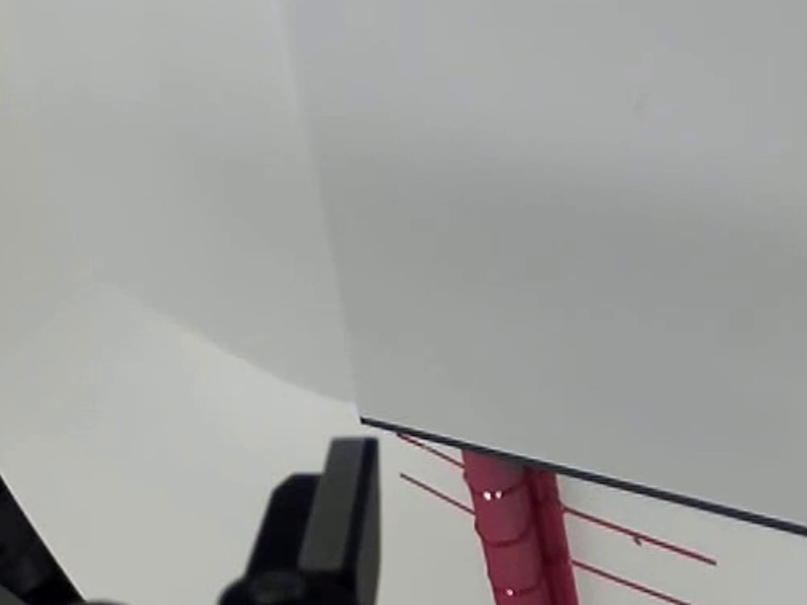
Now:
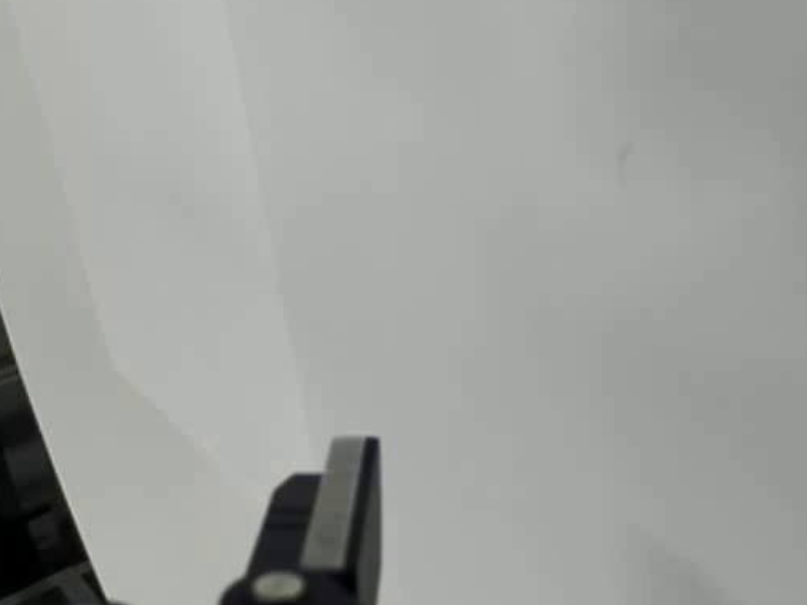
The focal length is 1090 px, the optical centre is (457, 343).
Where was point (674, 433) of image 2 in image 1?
[607, 283]
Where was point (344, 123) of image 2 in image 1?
[379, 112]
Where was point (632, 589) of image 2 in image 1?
[581, 378]
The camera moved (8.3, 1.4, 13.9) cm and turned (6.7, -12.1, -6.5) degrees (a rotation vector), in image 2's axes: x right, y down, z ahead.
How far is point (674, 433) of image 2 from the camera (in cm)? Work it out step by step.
Same point in image 1: (607, 283)
Lens distortion: small
Without the rotation = (607, 283) rotated by (-6.7, 12.1, 6.5) degrees = (851, 443)
Disparity in x = 851 − 674 = 177 px
Pixels from centre = 851 − 457 = 394 px
Depth = (focal length × move right − pixels from centre × move ahead) ÷ disparity = (1090 × 8.3 − 394 × 13.9) ÷ 177 = (9047 − 5476.6) ÷ 177 = 3570.4 ÷ 177 = 20.2 cm
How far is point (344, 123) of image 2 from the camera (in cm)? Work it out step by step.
Same point in image 1: (379, 112)
Lens distortion: small
Without the rotation = (379, 112) rotated by (-6.7, 12.1, 6.5) degrees = (629, 247)
Disparity in x = 629 − 344 = 285 px
Pixels from centre = 629 − 457 = 172 px
Depth = (focal length × move right − pixels from centre × move ahead) ÷ disparity = (1090 × 8.3 − 172 × 13.9) ÷ 285 = (9047 − 2390.8) ÷ 285 = 6656.2 ÷ 285 = 23.4 cm
